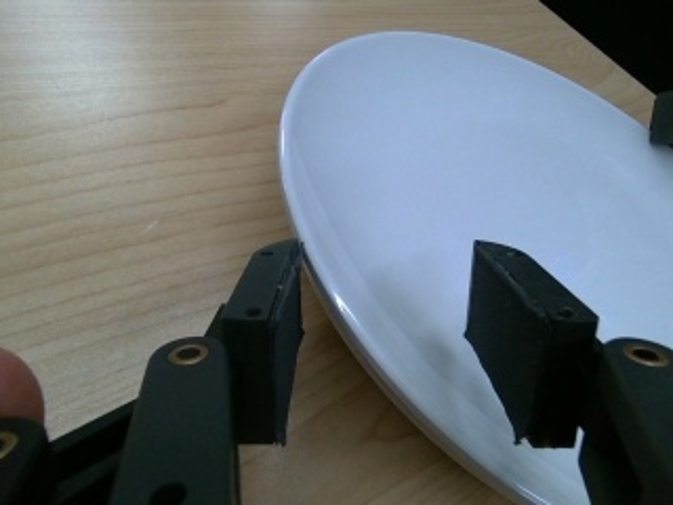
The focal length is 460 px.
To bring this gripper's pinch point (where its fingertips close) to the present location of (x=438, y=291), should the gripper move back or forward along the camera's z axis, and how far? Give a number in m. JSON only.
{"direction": "forward", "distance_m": 0.023}

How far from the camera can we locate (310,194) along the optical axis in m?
0.11

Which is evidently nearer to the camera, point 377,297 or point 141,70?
point 377,297

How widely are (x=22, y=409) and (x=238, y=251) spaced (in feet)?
0.25

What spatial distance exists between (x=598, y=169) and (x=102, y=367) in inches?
8.68

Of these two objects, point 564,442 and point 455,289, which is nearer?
point 564,442

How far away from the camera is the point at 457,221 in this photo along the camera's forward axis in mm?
167

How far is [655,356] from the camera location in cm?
6.5

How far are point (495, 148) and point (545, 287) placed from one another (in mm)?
135

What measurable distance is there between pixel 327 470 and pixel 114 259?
7.7 cm

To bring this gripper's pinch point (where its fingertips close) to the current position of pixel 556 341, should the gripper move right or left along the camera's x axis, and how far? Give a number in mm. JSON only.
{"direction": "right", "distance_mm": 21}

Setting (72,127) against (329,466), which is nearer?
(329,466)

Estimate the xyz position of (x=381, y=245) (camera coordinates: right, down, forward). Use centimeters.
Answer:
(1.3, -0.2, 13.4)

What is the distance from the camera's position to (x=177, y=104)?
0.547 feet

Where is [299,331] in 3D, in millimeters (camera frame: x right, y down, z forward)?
(-7, 16, 93)

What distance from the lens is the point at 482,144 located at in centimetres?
19.4

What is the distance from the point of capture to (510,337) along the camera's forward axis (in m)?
0.08

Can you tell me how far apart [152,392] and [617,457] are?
0.06m

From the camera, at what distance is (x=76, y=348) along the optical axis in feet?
0.35

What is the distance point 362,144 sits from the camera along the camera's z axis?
0.509 feet

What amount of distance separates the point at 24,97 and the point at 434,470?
0.17m

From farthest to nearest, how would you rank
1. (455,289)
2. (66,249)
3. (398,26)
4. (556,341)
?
(398,26) → (455,289) → (66,249) → (556,341)

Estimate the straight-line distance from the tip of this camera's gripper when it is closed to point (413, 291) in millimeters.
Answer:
18

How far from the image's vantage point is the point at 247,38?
8.15 inches

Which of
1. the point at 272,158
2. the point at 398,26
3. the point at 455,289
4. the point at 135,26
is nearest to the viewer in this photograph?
the point at 455,289

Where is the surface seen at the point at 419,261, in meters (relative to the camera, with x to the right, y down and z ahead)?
(0.026, 0.003, 0.141)

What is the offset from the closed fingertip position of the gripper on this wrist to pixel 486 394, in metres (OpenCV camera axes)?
(0.026, 0.028, 0.001)
